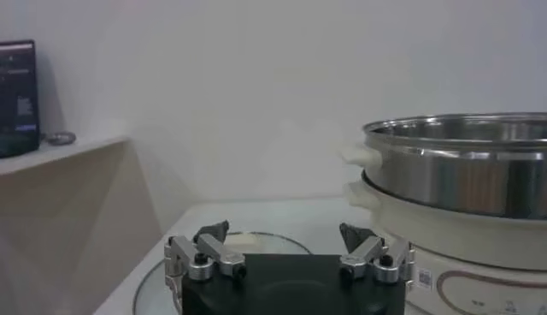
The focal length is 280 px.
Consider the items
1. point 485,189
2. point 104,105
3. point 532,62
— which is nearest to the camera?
point 485,189

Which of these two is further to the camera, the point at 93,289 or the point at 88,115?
the point at 93,289

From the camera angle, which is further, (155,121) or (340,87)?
(155,121)

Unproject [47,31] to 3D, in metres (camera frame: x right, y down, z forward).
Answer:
(-0.606, -0.350, 0.749)

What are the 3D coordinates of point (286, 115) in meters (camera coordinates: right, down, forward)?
(0.034, -0.120, 0.740)

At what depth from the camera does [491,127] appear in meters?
0.478

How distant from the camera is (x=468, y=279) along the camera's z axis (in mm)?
291

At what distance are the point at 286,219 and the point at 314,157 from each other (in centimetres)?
19.6

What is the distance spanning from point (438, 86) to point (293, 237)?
0.508 meters

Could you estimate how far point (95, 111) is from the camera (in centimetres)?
78.7

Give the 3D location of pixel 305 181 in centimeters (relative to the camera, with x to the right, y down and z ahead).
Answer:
(8.8, 5.4, 77.6)

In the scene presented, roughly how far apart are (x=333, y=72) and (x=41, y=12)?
2.569 ft

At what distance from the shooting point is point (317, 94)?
720mm

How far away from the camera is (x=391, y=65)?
686 millimetres

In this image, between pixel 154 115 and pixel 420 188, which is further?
pixel 154 115

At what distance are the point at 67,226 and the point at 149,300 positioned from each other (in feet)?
2.157

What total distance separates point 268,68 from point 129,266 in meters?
0.749

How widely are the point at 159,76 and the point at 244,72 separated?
229 mm

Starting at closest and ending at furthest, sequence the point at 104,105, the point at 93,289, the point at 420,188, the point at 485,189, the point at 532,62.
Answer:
the point at 485,189, the point at 420,188, the point at 532,62, the point at 104,105, the point at 93,289

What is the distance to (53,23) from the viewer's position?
2.437ft

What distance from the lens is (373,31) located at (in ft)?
2.206

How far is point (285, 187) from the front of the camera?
0.785 m

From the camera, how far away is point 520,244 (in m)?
0.265
